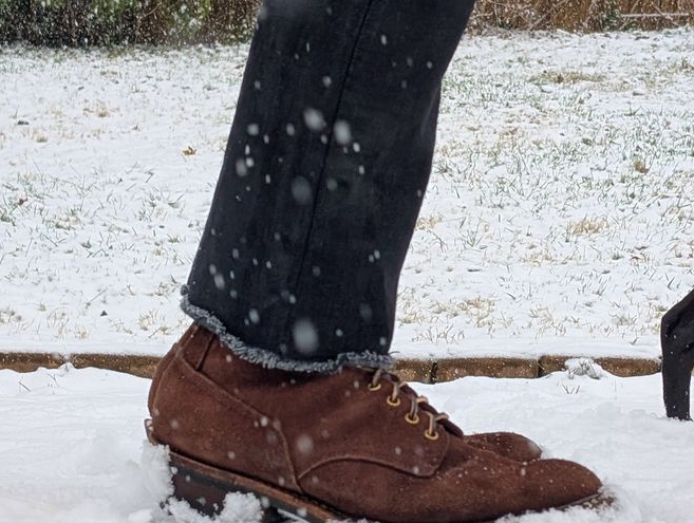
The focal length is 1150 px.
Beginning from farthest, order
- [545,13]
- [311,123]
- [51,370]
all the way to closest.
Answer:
[545,13]
[51,370]
[311,123]

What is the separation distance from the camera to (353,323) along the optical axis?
1.24 metres

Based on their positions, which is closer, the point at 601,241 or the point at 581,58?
the point at 601,241

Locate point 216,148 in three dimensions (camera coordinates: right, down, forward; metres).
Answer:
(-0.74, -0.64, 6.53)

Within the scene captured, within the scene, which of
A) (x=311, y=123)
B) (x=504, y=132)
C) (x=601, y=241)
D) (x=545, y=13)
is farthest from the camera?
(x=545, y=13)

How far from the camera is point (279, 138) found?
122 centimetres

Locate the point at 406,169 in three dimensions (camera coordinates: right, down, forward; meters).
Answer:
(0.06, -0.10, 1.23)

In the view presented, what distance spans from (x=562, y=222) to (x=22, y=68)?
612cm

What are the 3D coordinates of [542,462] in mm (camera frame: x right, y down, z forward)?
(217, 223, 1281)

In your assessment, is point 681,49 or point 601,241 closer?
point 601,241

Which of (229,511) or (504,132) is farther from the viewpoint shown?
(504,132)

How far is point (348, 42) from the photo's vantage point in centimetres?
120

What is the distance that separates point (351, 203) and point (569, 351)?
6.68ft

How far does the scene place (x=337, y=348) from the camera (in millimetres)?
1236

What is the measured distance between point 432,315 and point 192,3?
300 inches

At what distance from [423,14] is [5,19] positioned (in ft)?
35.6

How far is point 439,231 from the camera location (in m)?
4.81

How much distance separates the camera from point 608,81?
8390 millimetres

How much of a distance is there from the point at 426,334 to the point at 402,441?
2.35 meters

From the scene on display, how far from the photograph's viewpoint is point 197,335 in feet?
4.31

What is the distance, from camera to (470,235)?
4700 millimetres

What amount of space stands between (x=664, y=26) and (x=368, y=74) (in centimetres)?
1084

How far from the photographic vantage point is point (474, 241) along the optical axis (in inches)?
182
